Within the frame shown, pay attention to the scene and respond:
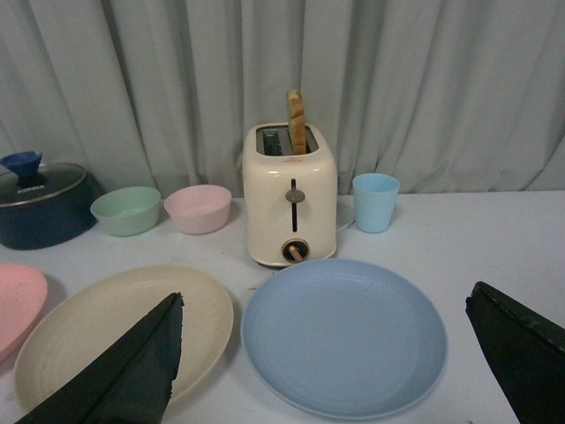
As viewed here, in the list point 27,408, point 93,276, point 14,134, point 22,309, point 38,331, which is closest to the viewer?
point 27,408

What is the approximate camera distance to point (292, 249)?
48.7cm

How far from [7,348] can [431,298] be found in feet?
1.720

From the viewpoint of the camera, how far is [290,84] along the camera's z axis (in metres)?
0.589

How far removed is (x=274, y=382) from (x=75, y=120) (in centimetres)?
55.7

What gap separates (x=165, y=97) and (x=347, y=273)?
0.428 m

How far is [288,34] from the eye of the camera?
0.548m

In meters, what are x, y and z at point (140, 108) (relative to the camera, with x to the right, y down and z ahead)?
(-0.253, -0.192, 0.623)

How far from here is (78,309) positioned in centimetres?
43.7

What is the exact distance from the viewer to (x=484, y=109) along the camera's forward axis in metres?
0.613

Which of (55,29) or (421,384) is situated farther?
(55,29)

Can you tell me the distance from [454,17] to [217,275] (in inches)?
21.08

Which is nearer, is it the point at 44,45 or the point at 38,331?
the point at 38,331

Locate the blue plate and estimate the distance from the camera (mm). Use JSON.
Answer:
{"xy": [344, 345], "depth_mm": 399}

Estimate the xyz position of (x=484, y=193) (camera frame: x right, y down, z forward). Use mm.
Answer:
(415, -48, 719)

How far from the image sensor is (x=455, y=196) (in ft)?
2.336

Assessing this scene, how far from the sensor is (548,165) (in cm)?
68.4

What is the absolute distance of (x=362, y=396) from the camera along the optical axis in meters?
0.346
